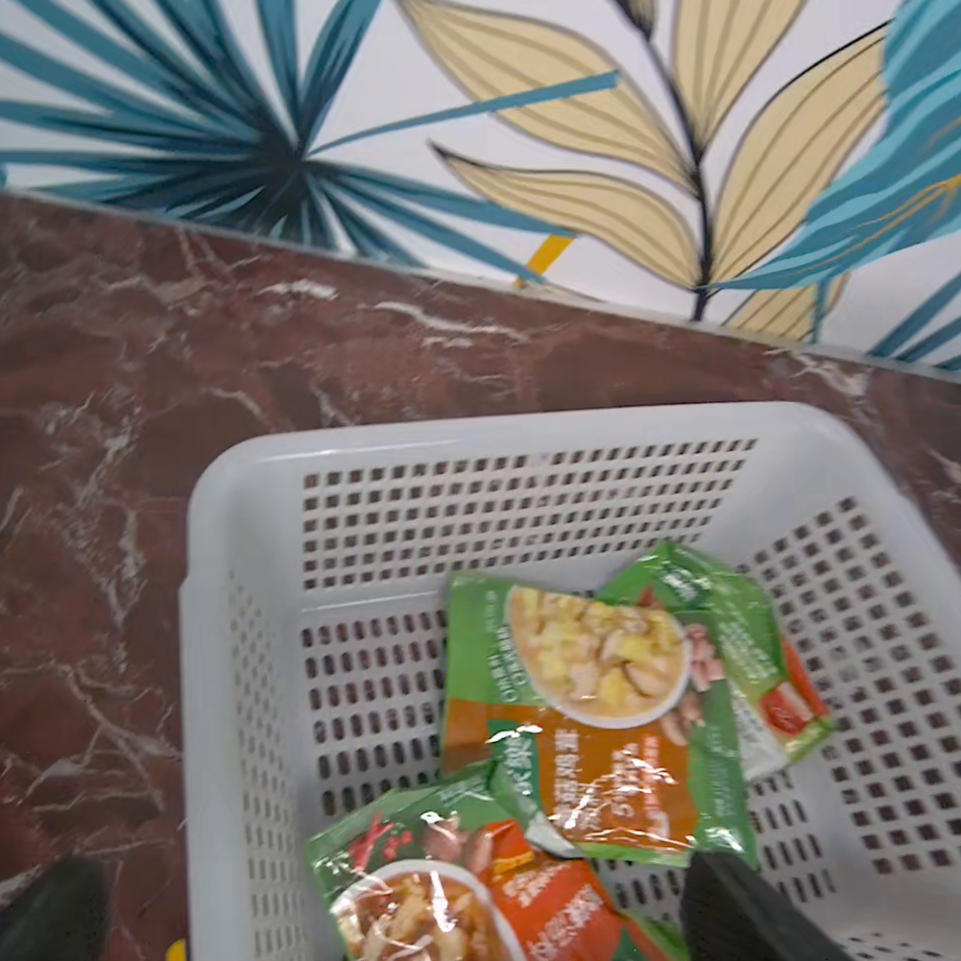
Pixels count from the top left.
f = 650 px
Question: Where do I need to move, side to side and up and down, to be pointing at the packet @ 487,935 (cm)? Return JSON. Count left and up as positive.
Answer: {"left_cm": -4.1, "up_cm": -19.0}

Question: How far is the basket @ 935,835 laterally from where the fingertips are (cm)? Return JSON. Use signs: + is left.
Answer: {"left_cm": -25.4}

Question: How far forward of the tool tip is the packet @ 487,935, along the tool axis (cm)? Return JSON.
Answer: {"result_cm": 11.0}

